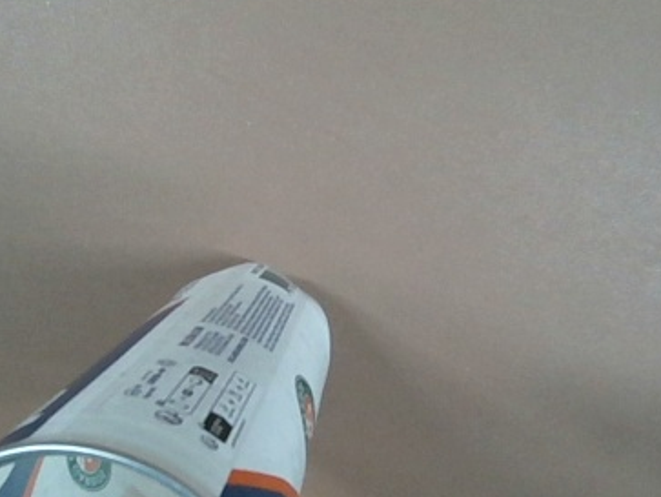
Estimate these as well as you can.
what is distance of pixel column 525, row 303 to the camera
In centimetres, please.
33.8 cm.

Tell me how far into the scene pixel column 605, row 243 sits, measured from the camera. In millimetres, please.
335 mm.

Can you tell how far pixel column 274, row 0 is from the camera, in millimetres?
328 mm.

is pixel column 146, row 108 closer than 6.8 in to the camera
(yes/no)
No.

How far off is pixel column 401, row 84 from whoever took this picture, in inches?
13.0 in.

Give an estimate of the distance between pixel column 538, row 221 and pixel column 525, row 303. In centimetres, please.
3.9 cm.

